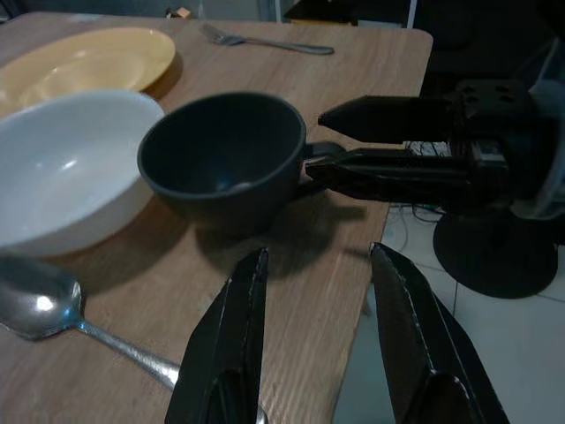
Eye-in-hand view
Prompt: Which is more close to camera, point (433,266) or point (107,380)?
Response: point (107,380)

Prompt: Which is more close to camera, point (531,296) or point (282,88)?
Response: point (282,88)

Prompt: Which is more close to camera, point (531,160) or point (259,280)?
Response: point (259,280)

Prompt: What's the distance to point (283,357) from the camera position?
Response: about 19.6 centimeters

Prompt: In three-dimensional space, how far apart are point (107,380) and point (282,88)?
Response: about 30.5 centimeters

